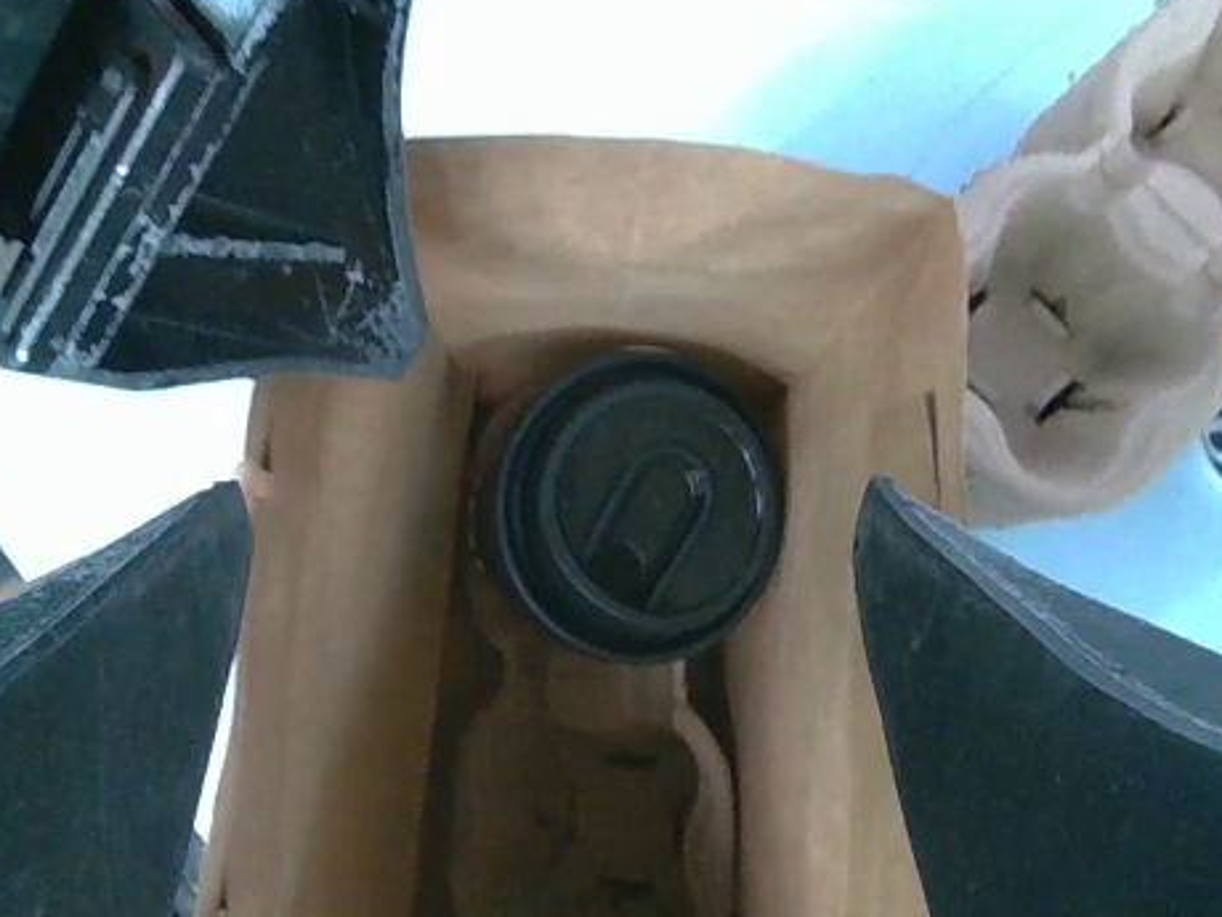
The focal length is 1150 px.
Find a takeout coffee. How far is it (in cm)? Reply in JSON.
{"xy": [633, 506], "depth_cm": 32.1}
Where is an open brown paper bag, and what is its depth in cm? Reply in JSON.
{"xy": [872, 373], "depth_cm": 25.2}
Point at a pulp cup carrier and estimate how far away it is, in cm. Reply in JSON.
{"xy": [593, 851], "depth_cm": 41.7}
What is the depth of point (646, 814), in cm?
41.6
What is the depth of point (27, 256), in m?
0.15
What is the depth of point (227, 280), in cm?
17.5
